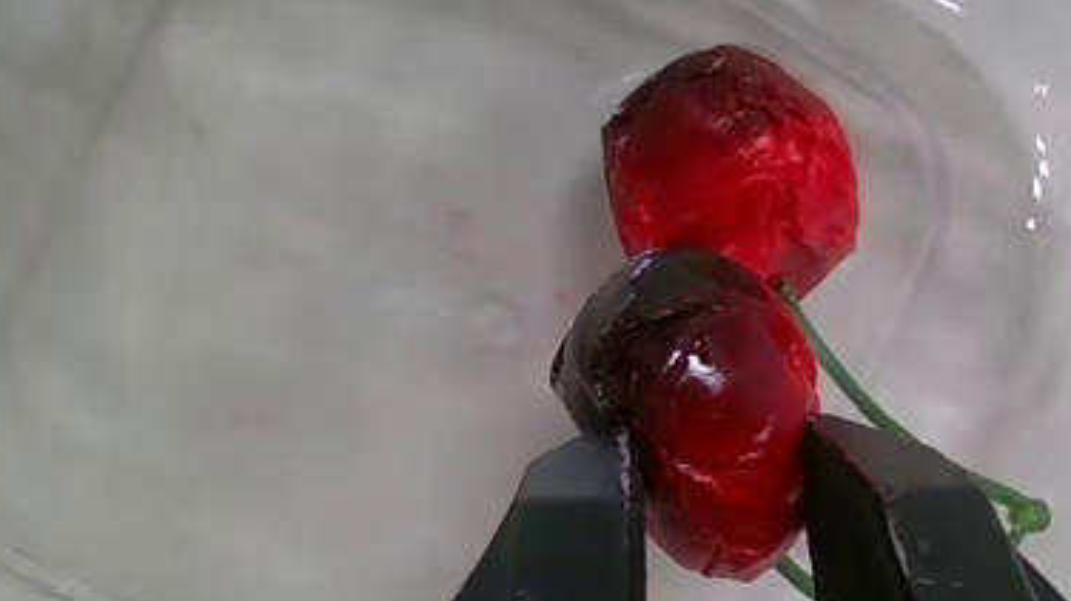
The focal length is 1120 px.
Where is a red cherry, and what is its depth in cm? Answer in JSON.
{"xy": [724, 160], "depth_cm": 11.7}
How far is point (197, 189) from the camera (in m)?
0.135
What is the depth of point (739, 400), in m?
0.093
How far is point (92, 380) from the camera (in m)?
0.136
